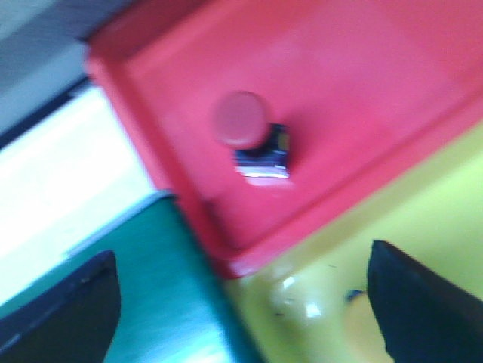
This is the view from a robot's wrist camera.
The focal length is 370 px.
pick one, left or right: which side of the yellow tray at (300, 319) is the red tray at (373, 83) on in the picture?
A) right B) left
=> A
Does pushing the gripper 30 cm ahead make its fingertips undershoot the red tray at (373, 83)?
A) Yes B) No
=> B
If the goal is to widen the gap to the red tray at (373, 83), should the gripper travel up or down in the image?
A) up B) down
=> B
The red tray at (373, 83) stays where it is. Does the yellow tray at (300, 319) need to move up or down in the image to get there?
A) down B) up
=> B
